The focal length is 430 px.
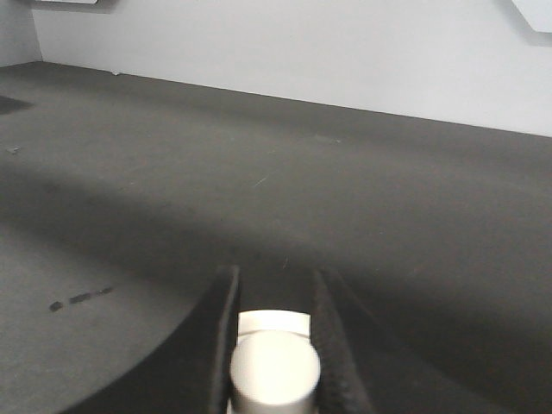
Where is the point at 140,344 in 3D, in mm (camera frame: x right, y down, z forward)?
(-80, 86, 242)

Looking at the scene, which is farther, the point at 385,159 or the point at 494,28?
the point at 494,28

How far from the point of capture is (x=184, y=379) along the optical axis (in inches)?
2.69

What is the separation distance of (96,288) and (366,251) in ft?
0.640

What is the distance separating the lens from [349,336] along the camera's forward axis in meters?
0.080

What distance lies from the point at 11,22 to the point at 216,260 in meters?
0.917

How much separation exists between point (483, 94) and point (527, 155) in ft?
0.396

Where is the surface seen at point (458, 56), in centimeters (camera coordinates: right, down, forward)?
(23.8, -18.3, 57.6)

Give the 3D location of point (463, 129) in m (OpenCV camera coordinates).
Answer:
(0.249, -0.085, 0.584)

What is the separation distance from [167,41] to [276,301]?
66.1 cm

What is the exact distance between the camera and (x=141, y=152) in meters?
0.502

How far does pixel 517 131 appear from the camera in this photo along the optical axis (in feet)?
1.910

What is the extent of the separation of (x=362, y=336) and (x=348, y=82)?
62.3 centimetres

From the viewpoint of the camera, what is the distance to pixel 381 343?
79 mm

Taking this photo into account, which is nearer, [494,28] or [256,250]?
[256,250]

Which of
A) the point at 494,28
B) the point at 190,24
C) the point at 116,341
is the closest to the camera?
the point at 116,341

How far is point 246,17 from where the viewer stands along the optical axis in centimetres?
69.7

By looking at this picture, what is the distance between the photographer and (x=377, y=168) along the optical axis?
1.536ft

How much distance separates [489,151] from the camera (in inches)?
20.25

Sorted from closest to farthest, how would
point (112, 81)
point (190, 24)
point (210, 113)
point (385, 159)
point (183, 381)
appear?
point (183, 381) < point (385, 159) < point (210, 113) < point (190, 24) < point (112, 81)

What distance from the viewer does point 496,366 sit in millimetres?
235

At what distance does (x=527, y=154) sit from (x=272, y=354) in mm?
514

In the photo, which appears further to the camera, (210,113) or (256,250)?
(210,113)
